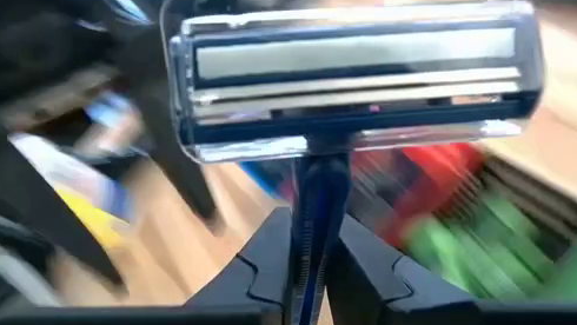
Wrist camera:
For this image, is the razor at (351, 66) less than 2.5 cm away from the camera?
(A) Yes (B) No

(B)

camera to the point at (459, 221) distance pls
(A) 16 cm (B) 35 cm

(B)

Distance of the point at (521, 196) from the lens?
(A) 33 cm (B) 19 cm

(A)

The point at (367, 245) and the point at (153, 99): which is further from the camera?
(A) the point at (153, 99) (B) the point at (367, 245)

(A)

The razor at (351, 66) is how far from the point at (521, 196)?
(A) 34 cm (B) 50 cm

(A)

Depth of the point at (327, 173) from the viewer?
(A) 9 cm (B) 5 cm (C) 7 cm

(C)

